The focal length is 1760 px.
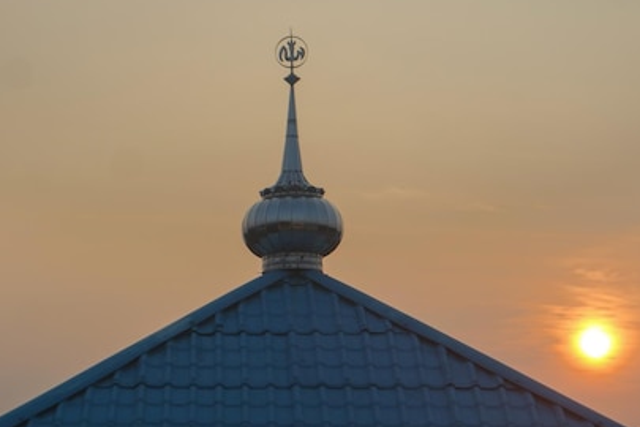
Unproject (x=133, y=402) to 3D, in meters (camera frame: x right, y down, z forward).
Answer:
(-1.68, 1.71, 15.79)

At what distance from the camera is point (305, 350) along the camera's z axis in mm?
16522

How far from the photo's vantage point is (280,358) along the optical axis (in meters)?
16.4

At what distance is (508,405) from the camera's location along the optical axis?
16.1m

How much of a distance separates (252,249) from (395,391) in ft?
10.1

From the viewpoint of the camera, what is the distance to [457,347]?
54.5ft

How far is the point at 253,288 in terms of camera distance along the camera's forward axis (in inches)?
685

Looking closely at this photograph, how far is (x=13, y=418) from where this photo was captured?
613 inches

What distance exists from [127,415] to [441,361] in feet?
9.89

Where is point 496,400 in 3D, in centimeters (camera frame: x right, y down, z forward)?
(162, 171, 1610)

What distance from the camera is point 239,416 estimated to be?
15.6 m

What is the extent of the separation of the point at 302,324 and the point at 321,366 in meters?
0.68

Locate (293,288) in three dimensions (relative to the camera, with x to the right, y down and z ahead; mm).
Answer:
(-268, 750, 17524)

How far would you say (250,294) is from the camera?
17292mm

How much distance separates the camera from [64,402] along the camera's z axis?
1583 centimetres

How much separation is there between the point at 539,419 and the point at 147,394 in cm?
356

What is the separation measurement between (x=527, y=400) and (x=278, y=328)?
2.47 m

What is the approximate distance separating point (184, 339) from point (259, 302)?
3.35 ft
